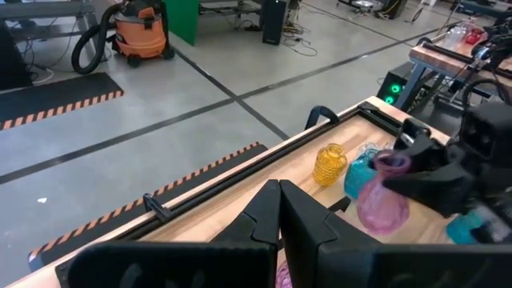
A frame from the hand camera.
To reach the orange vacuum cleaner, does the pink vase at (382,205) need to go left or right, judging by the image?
Left
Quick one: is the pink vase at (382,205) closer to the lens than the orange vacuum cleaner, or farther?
Closer
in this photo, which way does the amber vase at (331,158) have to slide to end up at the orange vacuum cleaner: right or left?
Left
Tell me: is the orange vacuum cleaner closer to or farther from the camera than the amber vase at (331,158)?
Farther
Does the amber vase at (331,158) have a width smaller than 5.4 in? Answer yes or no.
Yes
